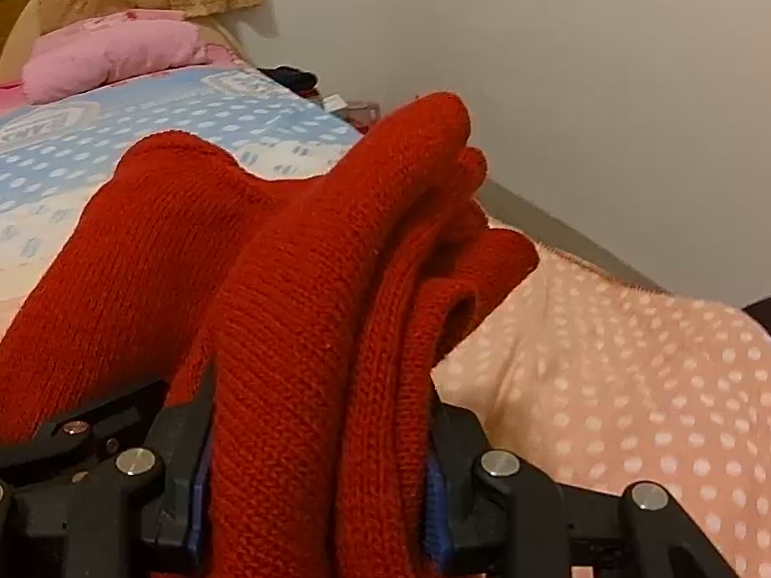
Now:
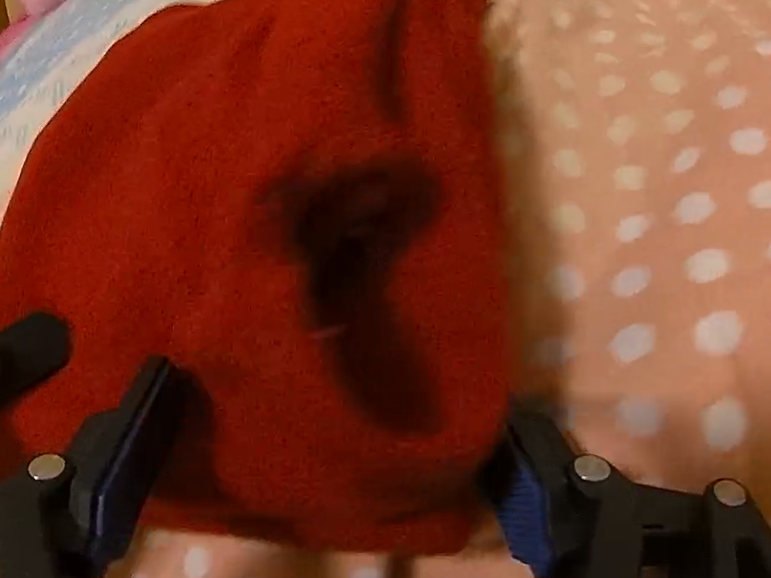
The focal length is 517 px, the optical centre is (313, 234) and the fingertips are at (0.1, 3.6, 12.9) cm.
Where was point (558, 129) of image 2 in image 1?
[529, 442]
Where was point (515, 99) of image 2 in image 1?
[509, 422]
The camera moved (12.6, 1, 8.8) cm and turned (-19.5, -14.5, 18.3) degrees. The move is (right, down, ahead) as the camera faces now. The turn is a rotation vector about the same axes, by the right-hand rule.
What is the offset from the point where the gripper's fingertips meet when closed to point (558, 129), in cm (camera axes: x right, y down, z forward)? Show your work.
Same point in image 1: (529, 442)
Lens distortion: too large to triangulate
Depth ≈ 14.2 cm
Right of the camera ≈ 7.4 cm
Down from the camera ≈ -3.2 cm
Offset = (right, down, depth) - fingertips = (7.4, -3.2, 14.2) - (0.1, 3.6, 12.9) = (7.3, -6.8, 1.3) cm
If I closed now, would that point be between the fingertips? no
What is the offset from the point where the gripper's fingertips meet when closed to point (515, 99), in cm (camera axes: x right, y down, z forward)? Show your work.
Same point in image 1: (509, 422)
Lens distortion: too large to triangulate
Depth ≈ 15.8 cm
Right of the camera ≈ 6.7 cm
Down from the camera ≈ -4.5 cm
Offset = (right, down, depth) - fingertips = (6.7, -4.5, 15.8) - (0.1, 3.6, 12.9) = (6.6, -8.1, 2.9) cm
If I closed now, would that point be between the fingertips? no
